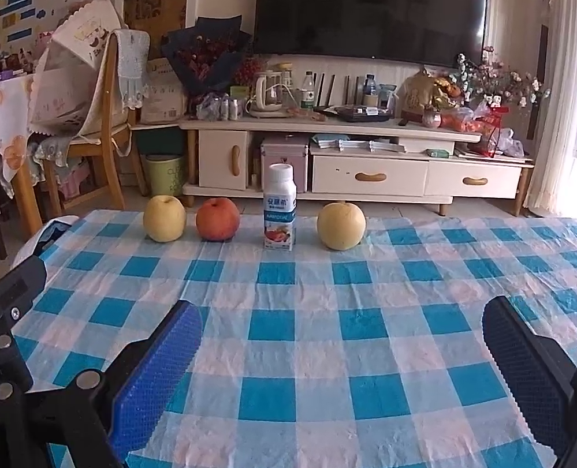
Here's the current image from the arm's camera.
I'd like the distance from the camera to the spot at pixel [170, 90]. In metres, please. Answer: 1.673
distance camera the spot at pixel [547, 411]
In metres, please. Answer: 0.060
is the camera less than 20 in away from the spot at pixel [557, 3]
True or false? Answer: false
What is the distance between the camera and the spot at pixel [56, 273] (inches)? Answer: 19.9
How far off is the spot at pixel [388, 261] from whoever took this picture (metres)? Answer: 0.553
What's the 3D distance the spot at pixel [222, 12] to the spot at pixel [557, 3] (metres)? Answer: 1.787
